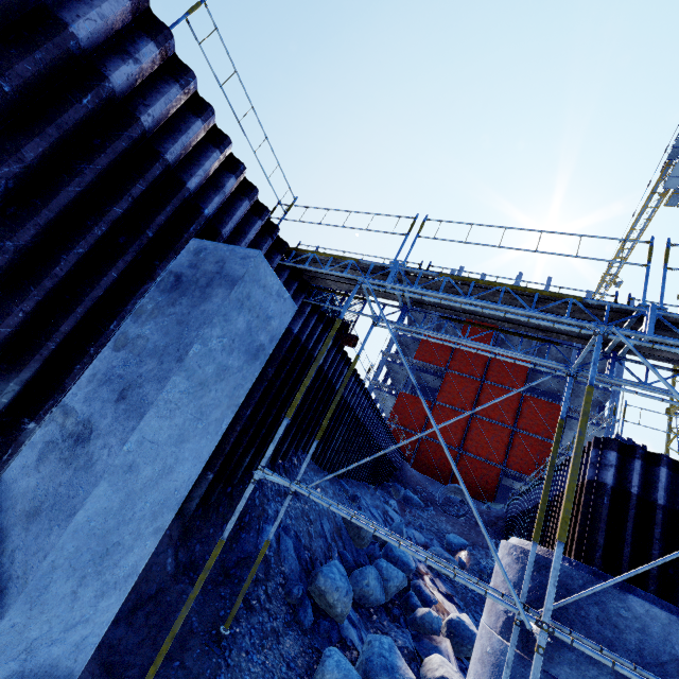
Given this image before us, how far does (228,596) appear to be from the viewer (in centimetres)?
659

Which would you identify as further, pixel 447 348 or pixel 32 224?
pixel 447 348

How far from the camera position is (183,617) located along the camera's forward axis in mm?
4617

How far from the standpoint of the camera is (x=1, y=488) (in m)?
1.68

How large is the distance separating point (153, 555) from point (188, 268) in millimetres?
6850

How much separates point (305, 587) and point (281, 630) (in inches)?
56.5

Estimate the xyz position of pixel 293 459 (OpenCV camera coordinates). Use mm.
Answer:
(-1466, 3824, 10781)

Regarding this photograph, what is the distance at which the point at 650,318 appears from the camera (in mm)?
4871

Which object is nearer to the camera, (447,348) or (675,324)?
(675,324)

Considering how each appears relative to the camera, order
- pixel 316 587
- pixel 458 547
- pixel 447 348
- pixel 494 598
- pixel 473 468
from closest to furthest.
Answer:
pixel 494 598 < pixel 316 587 < pixel 458 547 < pixel 473 468 < pixel 447 348

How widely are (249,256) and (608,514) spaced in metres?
10.6

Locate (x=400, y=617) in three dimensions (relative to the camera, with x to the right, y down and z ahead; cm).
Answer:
(181, 826, 1007)

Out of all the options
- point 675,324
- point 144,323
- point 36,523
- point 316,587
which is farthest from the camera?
point 316,587

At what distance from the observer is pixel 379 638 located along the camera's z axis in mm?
6789

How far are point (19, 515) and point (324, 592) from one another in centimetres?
779

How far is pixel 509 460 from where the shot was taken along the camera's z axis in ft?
105

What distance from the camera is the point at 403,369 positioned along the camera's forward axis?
4325cm

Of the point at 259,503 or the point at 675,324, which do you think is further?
the point at 259,503

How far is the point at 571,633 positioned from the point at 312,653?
187 inches

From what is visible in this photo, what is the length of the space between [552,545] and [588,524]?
2.73 m

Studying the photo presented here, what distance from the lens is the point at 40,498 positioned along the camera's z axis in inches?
62.6

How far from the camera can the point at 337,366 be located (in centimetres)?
1217

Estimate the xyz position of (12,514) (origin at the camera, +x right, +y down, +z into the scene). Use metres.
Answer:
(-1.53, 0.82, 1.59)
